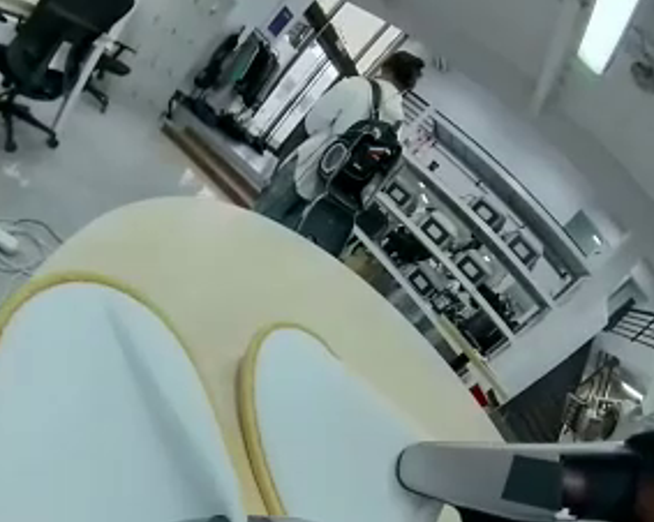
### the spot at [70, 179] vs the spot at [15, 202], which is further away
spot at [70, 179]

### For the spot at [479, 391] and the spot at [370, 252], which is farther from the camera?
spot at [370, 252]

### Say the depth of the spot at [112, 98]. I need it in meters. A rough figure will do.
3.7

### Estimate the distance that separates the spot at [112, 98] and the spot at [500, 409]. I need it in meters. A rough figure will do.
6.7

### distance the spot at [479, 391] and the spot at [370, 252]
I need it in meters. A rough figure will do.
1.6

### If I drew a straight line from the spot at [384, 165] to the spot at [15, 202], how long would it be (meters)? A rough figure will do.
1.7

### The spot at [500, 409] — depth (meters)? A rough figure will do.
4.9

